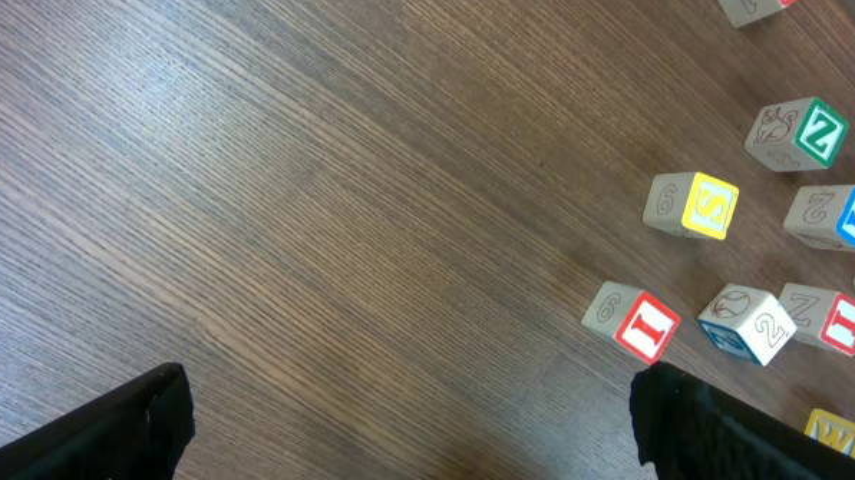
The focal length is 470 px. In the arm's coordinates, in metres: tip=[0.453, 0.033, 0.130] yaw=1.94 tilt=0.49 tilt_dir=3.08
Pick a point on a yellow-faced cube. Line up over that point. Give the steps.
Yellow-faced cube: pixel (692, 202)
Where the gripper would land: (356, 285)
Gap right in the image ~ 0.170 m
Gap up in the image ~ 0.044 m
Image right, in the arm's axes = (cos(yaw), sin(yaw)) = (cos(1.94), sin(1.94)) = (-0.361, 0.933)
Image up, in the arm's axes = (-sin(yaw), cos(yaw)) = (-0.933, -0.361)
Move = gap right * image right + gap up * image up = 0.170 * (-0.361, 0.933) + 0.044 * (-0.933, -0.361) = (-0.102, 0.143) m
New position = tip + move = (0.453, 0.033) + (-0.102, 0.143) = (0.351, 0.176) m
Distance to move = sqrt((-0.102)**2 + 0.143**2) = 0.176 m
Already lined up (within 0.02 m)? 0.176 >= 0.02, so no
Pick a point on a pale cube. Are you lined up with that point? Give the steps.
Pale cube: pixel (745, 321)
Where the gripper would land: (356, 285)
Gap right in the image ~ 0.210 m
Gap up in the image ~ -0.021 m
Image right, in the arm's axes = (cos(yaw), sin(yaw)) = (cos(1.94), sin(1.94)) = (-0.361, 0.933)
Image up, in the arm's axes = (-sin(yaw), cos(yaw)) = (-0.933, -0.361)
Move = gap right * image right + gap up * image up = 0.210 * (-0.361, 0.933) + (-0.021) * (-0.933, -0.361) = (-0.056, 0.204) m
New position = tip + move = (0.453, 0.033) + (-0.056, 0.204) = (0.397, 0.237) m
Distance to move = sqrt((-0.056)**2 + 0.204**2) = 0.212 m
Lined up (within 0.02 m)? 0.212 >= 0.02, so no
